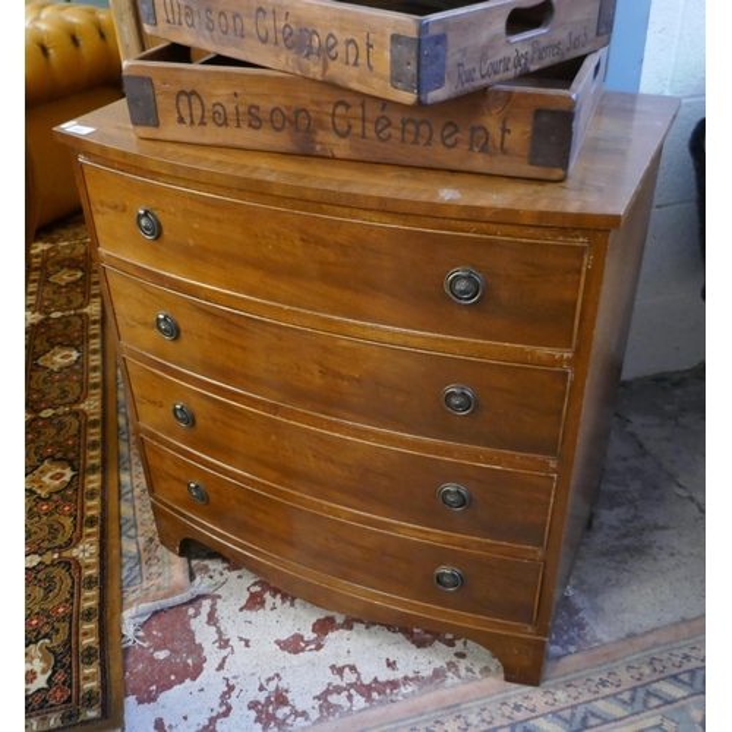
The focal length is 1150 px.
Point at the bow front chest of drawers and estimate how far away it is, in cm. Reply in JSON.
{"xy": [374, 365], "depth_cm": 155.1}
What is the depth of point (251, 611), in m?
1.952
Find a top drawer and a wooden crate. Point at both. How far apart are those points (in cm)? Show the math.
Top drawer: pixel (350, 262), depth ≈ 148.9 cm
Wooden crate: pixel (360, 119), depth ≈ 146.3 cm
Difference across the image ≈ 18.0 cm
Depth difference = 148.9 - 146.3 = 2.6 cm
Distance = sqrt(difference across the image^2 + depth difference^2) = sqrt(18.0^2 + 2.6^2) = 18.2 cm
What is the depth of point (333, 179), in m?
1.462
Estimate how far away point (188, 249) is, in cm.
160.7
